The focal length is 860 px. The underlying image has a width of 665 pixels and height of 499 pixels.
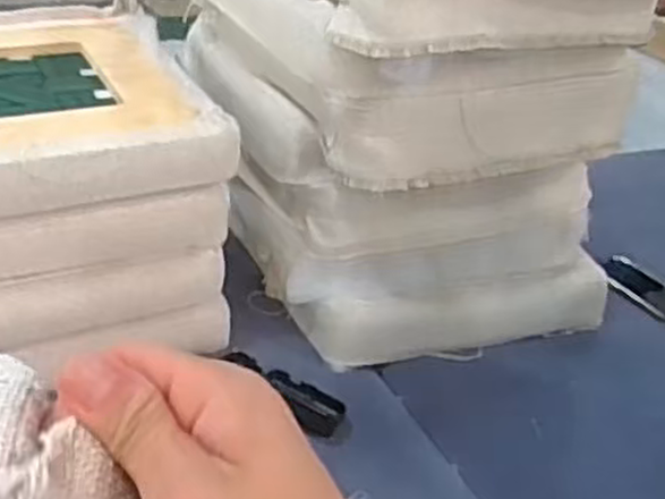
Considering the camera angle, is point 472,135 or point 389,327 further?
point 389,327

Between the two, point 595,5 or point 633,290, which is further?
point 633,290

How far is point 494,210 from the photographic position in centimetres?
118.8

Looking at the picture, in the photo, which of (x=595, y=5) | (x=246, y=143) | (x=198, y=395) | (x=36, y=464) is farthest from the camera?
(x=246, y=143)

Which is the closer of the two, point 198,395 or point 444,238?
point 198,395

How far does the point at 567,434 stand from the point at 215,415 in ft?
3.185

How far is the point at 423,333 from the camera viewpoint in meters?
1.218

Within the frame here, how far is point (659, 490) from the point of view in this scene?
3.506 feet

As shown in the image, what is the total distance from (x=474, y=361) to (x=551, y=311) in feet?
0.478

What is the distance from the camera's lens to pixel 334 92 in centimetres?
95.3

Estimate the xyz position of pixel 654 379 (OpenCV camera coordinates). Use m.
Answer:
(0.447, 0.178, 1.249)

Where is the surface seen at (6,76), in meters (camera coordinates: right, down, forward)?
(-0.416, -0.221, 1.055)

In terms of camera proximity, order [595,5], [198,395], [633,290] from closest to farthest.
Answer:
1. [198,395]
2. [595,5]
3. [633,290]

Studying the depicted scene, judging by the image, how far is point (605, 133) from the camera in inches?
47.98

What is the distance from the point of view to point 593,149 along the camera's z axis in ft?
3.971

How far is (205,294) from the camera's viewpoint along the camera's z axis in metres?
1.086

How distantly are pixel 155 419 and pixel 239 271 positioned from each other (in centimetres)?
101.2

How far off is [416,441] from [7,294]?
504mm

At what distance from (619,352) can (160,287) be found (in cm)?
68.7

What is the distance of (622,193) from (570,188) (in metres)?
0.750

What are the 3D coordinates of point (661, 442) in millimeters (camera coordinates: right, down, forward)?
(414, 241, 1139)

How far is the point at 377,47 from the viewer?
2.982 feet

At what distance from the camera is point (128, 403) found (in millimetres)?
265
